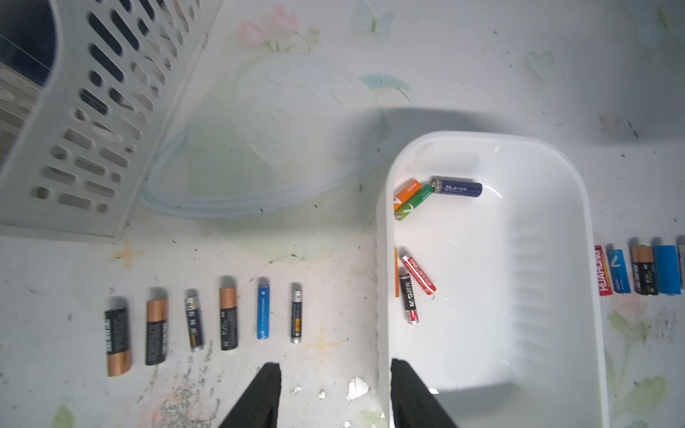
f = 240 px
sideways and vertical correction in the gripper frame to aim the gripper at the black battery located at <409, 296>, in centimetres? Move the gripper 6.6 cm right and 6.6 cm down.
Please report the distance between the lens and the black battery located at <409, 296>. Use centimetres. 21.8 cm.
